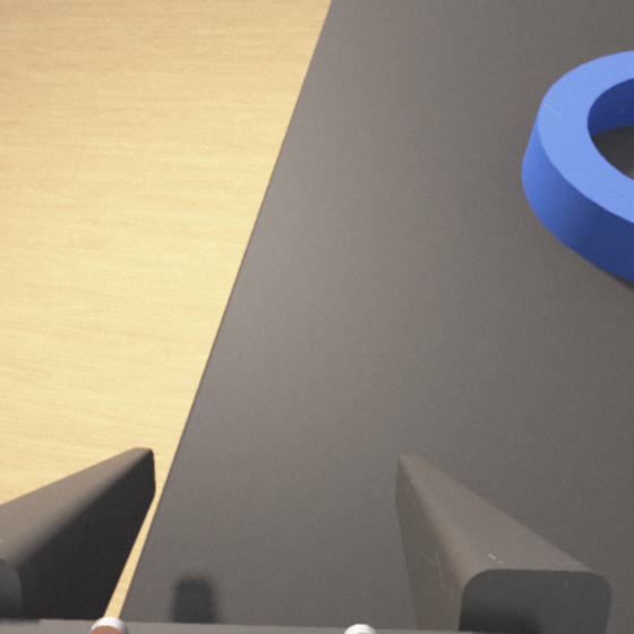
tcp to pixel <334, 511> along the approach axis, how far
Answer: 0.8 cm.
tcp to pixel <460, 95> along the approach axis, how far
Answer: 14.4 cm.
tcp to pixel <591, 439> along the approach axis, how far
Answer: 1.7 cm.
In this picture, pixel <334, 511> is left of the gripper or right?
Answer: From what I can see, right.
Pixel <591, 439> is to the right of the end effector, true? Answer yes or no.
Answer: Yes
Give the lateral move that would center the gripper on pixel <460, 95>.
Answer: About 8.0 cm to the right.
